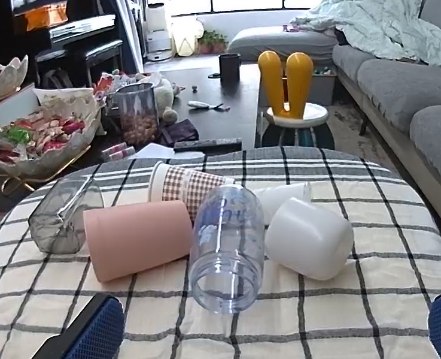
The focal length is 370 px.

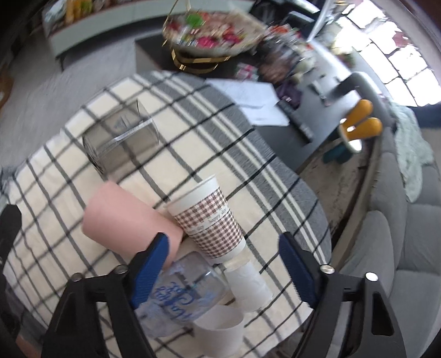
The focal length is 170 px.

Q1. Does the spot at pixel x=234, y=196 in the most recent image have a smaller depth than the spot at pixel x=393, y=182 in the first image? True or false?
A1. True

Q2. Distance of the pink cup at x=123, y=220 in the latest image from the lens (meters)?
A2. 0.15

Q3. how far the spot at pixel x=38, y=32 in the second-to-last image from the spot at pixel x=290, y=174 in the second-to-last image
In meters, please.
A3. 2.30

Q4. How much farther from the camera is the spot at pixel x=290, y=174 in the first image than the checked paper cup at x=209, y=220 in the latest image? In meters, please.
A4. 0.35

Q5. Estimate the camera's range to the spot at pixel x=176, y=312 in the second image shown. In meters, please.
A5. 0.13

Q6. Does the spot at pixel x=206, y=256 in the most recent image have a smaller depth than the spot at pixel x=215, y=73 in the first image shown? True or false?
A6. True

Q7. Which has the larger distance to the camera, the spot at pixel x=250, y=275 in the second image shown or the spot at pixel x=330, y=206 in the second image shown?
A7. spot at pixel x=330, y=206 in the second image shown

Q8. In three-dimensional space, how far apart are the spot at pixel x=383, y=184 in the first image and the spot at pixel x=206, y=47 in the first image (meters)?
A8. 4.52

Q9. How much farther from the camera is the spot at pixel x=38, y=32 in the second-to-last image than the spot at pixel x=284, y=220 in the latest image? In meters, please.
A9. 1.85

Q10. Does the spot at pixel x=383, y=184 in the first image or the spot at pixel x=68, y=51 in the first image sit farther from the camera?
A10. spot at pixel x=68, y=51 in the first image

